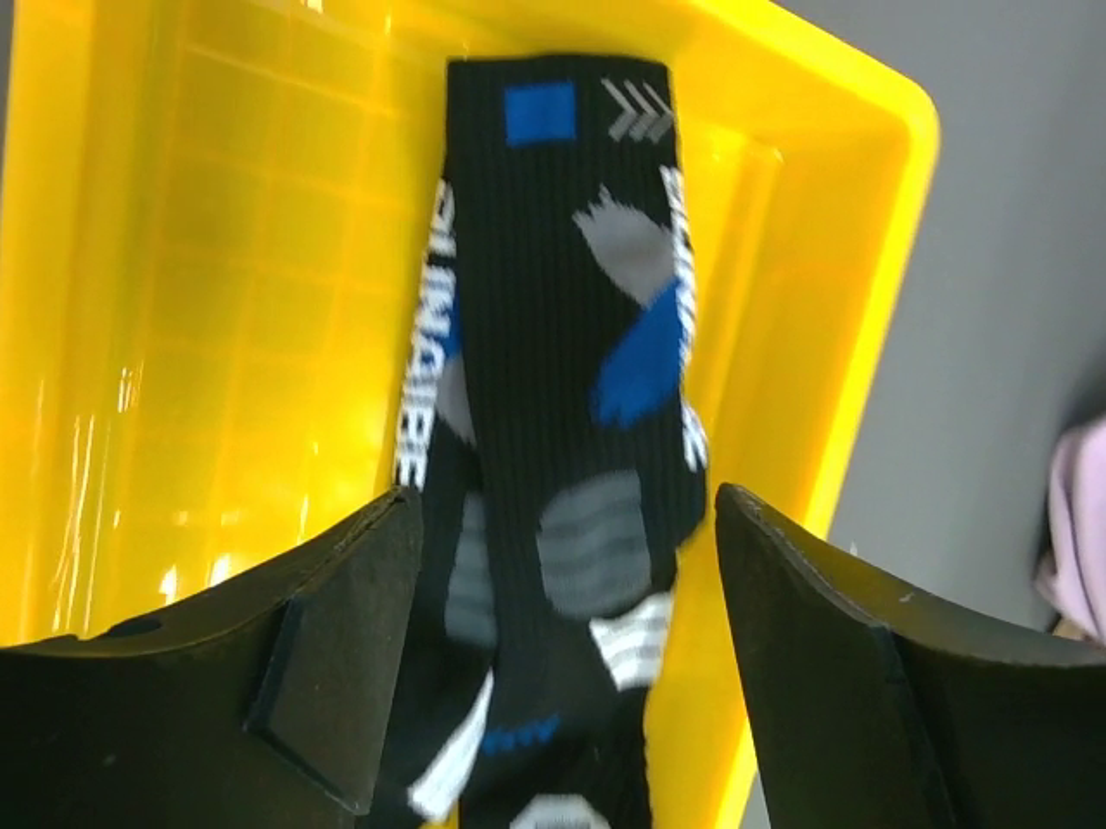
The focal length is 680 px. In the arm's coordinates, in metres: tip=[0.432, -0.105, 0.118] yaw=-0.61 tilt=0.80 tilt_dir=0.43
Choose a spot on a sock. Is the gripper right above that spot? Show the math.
Sock: pixel (574, 251)
Spot straight below the gripper: (451, 428)
Offset right in the picture: about 0.035 m
Offset up in the picture: about 0.056 m
Picture right, in the arm's axes = (cos(yaw), sin(yaw)) = (cos(-0.61), sin(-0.61)) = (0.820, -0.573)
Picture up, in the arm's axes = (-sin(yaw), cos(yaw)) = (0.573, 0.820)
Move = offset right * picture right + offset up * picture up = 0.035 * (0.820, -0.573) + 0.056 * (0.573, 0.820) = (0.061, 0.026) m
Target = tip + move = (0.432, -0.105) + (0.061, 0.026) = (0.493, -0.079) m
Length of the move = sqrt(0.061^2 + 0.026^2) = 0.066 m
Lined up (within 0.02 m)? 0.066 >= 0.02, so no
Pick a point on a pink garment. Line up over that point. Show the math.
Pink garment: pixel (1074, 574)
Spot straight below the gripper: (451, 428)
Offset right in the picture: about 0.397 m
Offset up in the picture: about -0.137 m
Picture right, in the arm's axes = (cos(yaw), sin(yaw)) = (cos(-0.61), sin(-0.61)) = (0.820, -0.573)
Picture up, in the arm's axes = (-sin(yaw), cos(yaw)) = (0.573, 0.820)
Move = offset right * picture right + offset up * picture up = 0.397 * (0.820, -0.573) + (-0.137) * (0.573, 0.820) = (0.247, -0.340) m
Target = tip + move = (0.432, -0.105) + (0.247, -0.340) = (0.679, -0.445) m
Length of the move = sqrt(0.247^2 + (-0.340)^2) = 0.420 m
Lined up before the move (within 0.02 m)? 0.420 >= 0.02, so no
